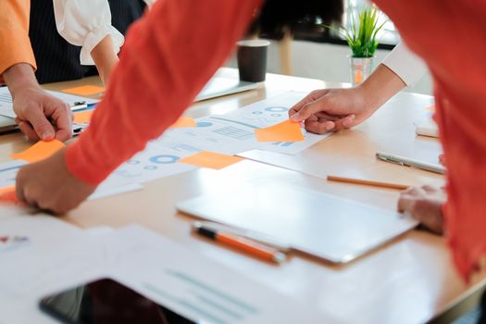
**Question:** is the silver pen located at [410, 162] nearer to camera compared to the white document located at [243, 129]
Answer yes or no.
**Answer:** Yes

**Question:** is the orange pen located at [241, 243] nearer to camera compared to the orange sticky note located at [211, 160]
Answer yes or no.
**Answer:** Yes

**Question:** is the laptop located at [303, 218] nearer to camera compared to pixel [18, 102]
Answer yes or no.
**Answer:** Yes

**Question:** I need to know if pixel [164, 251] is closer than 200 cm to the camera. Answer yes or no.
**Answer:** Yes

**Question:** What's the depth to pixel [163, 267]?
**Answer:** 113 cm

